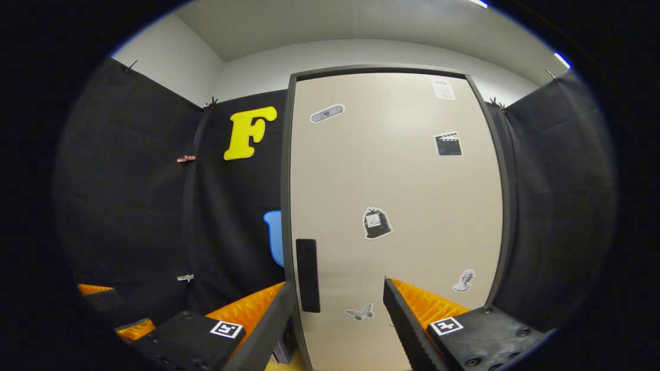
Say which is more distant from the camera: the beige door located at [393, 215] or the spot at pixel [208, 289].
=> The spot at pixel [208, 289].
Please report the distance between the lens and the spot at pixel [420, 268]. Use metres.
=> The camera is 0.209 metres from the spot at pixel [420, 268].
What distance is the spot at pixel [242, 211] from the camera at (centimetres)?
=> That's 77.5 centimetres.
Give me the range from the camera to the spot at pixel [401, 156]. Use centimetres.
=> Approximately 23.9 centimetres.
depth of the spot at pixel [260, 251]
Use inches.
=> 29.4 inches from the camera.
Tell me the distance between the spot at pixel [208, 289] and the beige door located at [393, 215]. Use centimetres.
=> About 102.0 centimetres.
